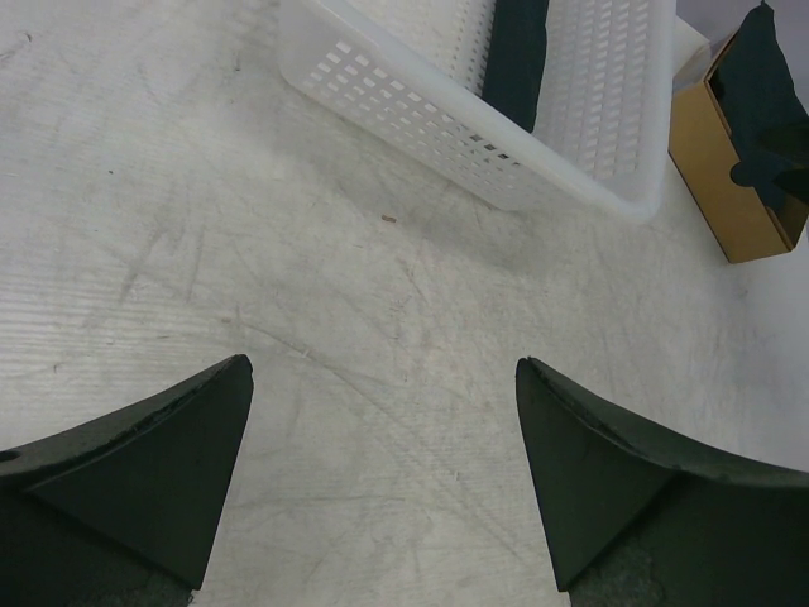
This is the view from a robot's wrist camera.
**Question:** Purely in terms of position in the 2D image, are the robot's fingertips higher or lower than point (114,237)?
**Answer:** Lower.

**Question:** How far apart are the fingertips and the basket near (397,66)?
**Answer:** 141 millimeters.

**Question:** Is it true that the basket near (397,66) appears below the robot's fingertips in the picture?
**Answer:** No.

